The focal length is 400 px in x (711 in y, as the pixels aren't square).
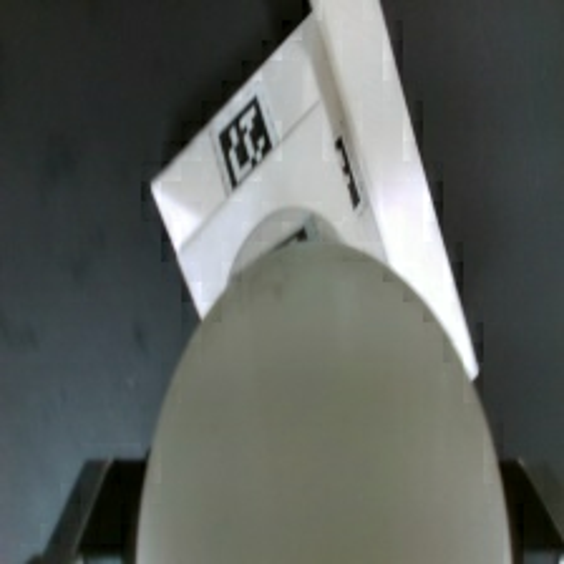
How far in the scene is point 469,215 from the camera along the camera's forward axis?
203 millimetres

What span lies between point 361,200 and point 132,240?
11.3 centimetres

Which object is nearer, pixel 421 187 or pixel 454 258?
pixel 421 187

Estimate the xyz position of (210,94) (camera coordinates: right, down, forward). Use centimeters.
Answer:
(-3.6, -4.9, 18.8)

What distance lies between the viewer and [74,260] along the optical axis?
0.650 ft

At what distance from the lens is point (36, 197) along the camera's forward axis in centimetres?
19.2

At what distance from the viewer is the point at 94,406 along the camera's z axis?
0.692ft

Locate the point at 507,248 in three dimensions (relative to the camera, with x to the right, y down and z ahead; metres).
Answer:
(0.114, -0.009, 0.207)

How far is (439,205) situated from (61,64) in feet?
0.606

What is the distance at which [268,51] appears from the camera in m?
0.186

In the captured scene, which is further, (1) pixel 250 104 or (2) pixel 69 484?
(2) pixel 69 484

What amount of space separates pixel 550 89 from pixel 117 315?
225 millimetres

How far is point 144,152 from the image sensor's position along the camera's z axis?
0.627 feet

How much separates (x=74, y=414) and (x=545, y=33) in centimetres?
26.0

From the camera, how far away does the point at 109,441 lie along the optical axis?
21.4cm

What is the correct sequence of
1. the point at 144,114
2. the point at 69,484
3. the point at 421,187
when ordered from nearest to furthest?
the point at 421,187 → the point at 144,114 → the point at 69,484

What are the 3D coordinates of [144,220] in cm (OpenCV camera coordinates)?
(-7.0, -1.6, 19.6)

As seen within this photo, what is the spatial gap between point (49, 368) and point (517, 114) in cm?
24.7

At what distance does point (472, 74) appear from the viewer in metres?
0.192

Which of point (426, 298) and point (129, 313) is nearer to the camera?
point (426, 298)

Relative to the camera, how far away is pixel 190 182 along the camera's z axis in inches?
7.17

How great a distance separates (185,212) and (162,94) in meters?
0.034

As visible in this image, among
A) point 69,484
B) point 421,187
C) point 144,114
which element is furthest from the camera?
point 69,484
